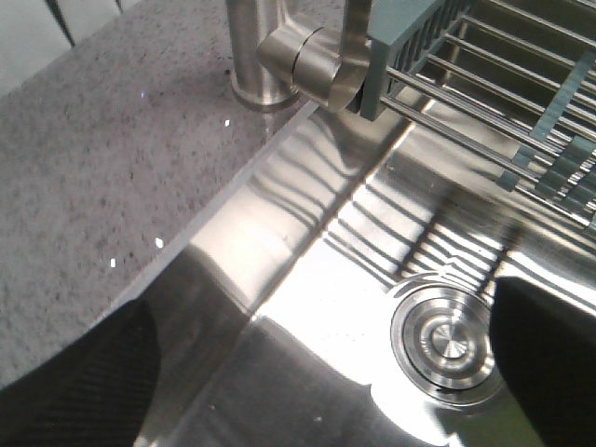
nearest to cam (point (39,201)|point (471,295)) = point (39,201)
straight-line distance point (589,59) to point (39,201) (cm) = 46.8
estimated depth of point (491,30) (cm) = 44.0
camera-nearest of point (263,419) and point (397,278) = point (263,419)
farther from camera (point (589,59) vs point (133,246)) = point (589,59)
real distance point (491,30) to point (263,419) (cm) = 41.5
measured distance point (397,278) to point (133,246) (cm) = 29.0
